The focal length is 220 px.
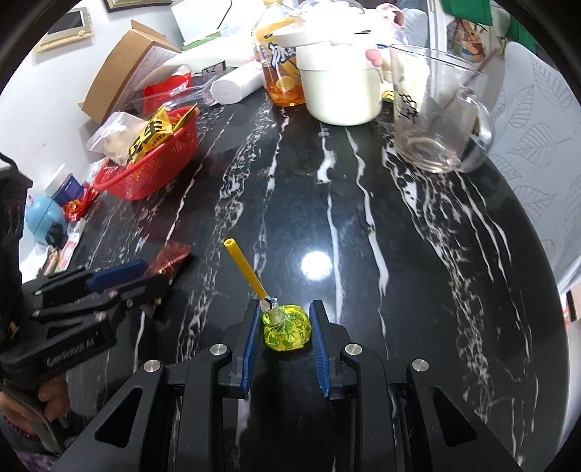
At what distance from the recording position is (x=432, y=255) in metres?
0.13

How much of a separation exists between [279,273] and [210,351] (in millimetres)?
80

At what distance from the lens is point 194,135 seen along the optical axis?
242 mm

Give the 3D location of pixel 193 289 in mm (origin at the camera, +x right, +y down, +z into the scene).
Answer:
(-70, 31, 157)

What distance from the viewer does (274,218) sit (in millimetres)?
177

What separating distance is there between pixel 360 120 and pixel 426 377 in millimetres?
254

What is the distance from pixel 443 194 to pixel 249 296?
0.18 m

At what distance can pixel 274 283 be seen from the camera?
146 mm

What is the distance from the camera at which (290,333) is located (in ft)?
0.36

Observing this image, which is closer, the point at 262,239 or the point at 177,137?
the point at 262,239

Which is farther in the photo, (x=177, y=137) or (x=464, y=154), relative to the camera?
(x=177, y=137)

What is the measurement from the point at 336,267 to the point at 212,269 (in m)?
0.09

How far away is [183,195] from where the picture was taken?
22.6 centimetres

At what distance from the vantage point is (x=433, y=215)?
5.75 inches

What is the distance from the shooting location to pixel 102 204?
11.45 inches

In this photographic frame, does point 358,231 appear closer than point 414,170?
Yes

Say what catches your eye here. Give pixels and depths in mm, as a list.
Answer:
- yellow lollipop (287, 329): 108 mm

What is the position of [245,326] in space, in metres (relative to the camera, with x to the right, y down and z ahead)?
(-0.018, 0.035, 0.095)
